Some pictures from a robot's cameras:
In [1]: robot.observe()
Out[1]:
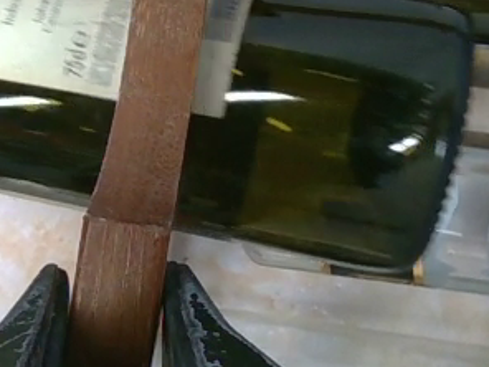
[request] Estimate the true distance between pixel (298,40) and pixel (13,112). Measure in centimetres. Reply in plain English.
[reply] Looks like 7.1 cm.
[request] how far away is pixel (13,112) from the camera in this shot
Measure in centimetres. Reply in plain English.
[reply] It's roughly 17.2 cm from the lens.
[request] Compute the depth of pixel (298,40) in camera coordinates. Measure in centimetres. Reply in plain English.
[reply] Its depth is about 17.1 cm.
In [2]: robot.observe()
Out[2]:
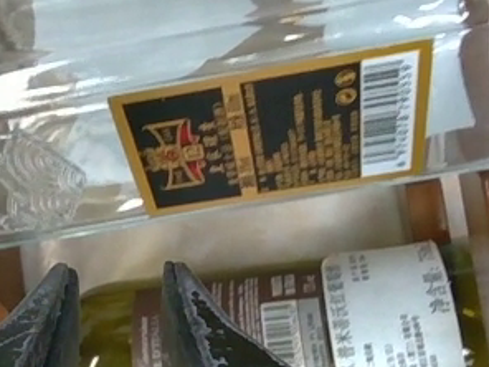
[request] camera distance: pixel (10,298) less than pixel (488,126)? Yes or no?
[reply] No.
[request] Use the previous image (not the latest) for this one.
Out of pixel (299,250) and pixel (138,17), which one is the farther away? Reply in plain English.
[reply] Pixel (299,250) is the more distant one.
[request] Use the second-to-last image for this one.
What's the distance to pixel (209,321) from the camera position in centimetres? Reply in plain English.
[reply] 11.1 cm.
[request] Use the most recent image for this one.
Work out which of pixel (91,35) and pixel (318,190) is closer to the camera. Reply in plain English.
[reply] Going with pixel (91,35).
